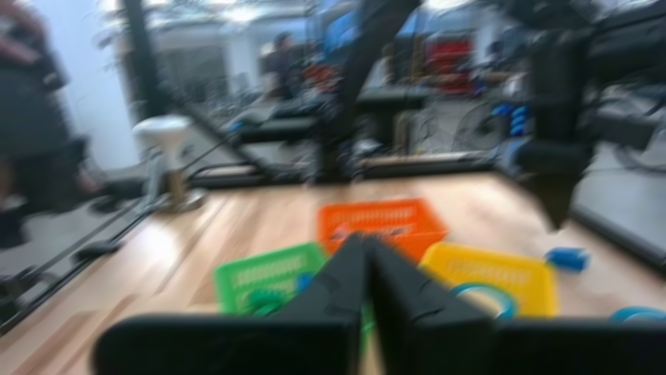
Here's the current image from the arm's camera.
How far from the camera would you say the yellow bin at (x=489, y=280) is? approx. 34.3 centimeters
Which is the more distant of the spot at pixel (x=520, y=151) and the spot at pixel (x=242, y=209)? the spot at pixel (x=242, y=209)
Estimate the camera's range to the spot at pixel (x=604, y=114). approx. 36.0 centimeters
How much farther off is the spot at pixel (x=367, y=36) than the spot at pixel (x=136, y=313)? approx. 18.2 centimeters
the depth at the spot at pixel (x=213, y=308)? approx. 37.7 centimeters
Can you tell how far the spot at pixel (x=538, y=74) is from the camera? approx. 37.7 centimeters
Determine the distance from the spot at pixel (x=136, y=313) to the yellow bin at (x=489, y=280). approx. 38.6 centimeters
